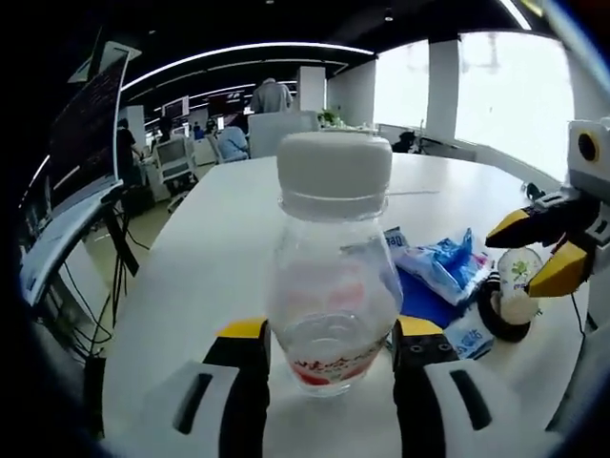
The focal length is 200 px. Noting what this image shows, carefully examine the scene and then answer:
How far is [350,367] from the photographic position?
0.079 meters

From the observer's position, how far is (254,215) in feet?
1.289

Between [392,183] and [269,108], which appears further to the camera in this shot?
[269,108]

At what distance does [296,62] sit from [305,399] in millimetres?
6023

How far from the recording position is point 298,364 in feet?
0.254

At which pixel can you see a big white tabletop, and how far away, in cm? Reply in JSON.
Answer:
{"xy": [219, 220], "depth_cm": 37.5}

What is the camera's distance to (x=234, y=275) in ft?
0.817

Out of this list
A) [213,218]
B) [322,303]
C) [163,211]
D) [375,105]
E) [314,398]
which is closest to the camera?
[322,303]

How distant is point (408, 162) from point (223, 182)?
79.5cm

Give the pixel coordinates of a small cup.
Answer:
(517, 286)

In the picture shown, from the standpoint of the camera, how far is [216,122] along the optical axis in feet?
8.281

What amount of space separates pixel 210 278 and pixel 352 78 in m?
5.767

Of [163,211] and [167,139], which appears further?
[163,211]

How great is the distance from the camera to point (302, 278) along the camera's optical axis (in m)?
0.059

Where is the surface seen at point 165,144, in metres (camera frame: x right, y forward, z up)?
(-1.953, 1.706, 1.109)

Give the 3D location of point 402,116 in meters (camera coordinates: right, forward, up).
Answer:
(1.443, 3.059, 2.178)

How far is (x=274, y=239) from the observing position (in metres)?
0.322

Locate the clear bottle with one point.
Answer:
[332,276]

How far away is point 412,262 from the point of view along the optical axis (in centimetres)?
22.4

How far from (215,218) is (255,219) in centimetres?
10.0
